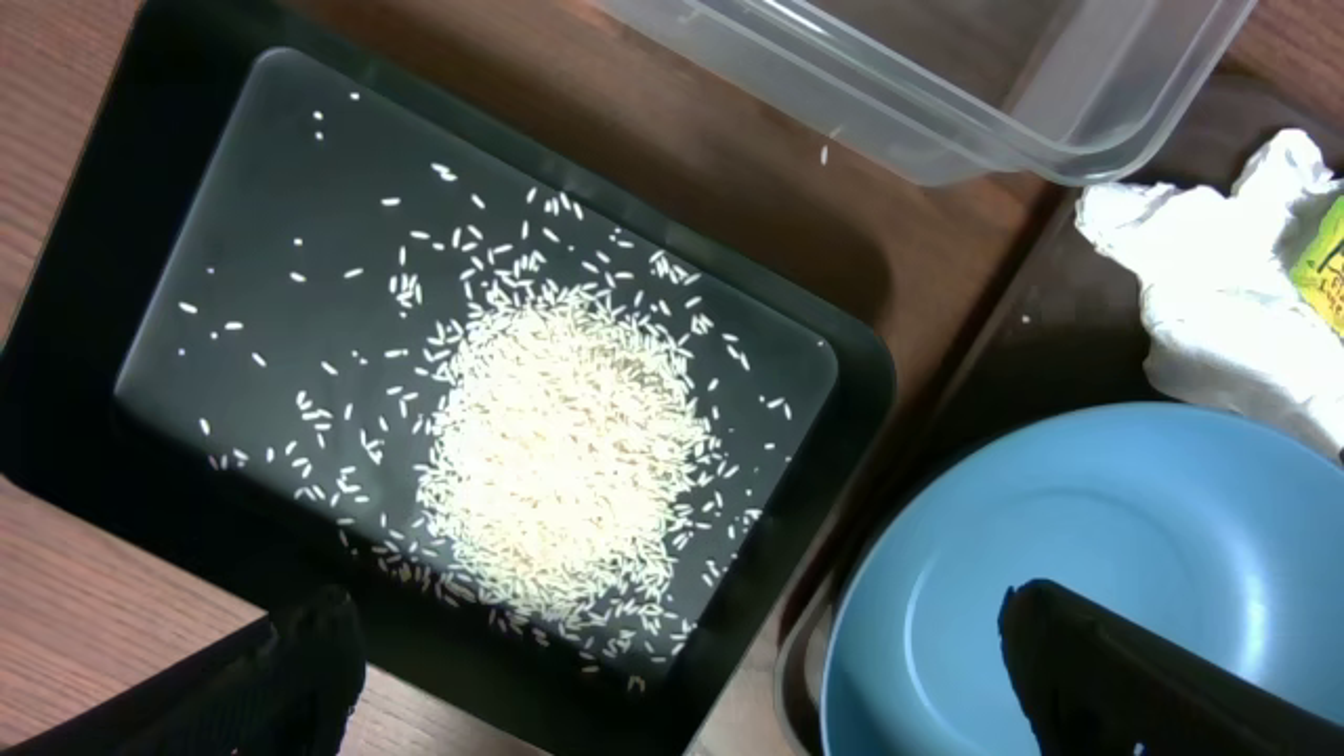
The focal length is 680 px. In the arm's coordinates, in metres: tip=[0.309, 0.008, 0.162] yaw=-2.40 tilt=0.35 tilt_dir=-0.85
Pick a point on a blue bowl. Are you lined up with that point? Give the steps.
Blue bowl: pixel (1160, 505)
Where the gripper would land: (672, 419)
Offset right in the image ~ 0.187 m
Offset up in the image ~ -0.029 m
Image right, in the arm's axes = (cos(yaw), sin(yaw)) = (cos(-2.40), sin(-2.40)) = (-0.737, -0.675)
Image up, in the arm's axes = (-sin(yaw), cos(yaw)) = (0.675, -0.737)
Move = offset right * image right + offset up * image up = 0.187 * (-0.737, -0.675) + (-0.029) * (0.675, -0.737) = (-0.157, -0.105) m
Goal = tip + move = (0.309, 0.008) + (-0.157, -0.105) = (0.152, -0.097) m
Distance to move = sqrt((-0.157)**2 + (-0.105)**2) = 0.189 m
Lined up (within 0.02 m)? 0.189 >= 0.02, so no
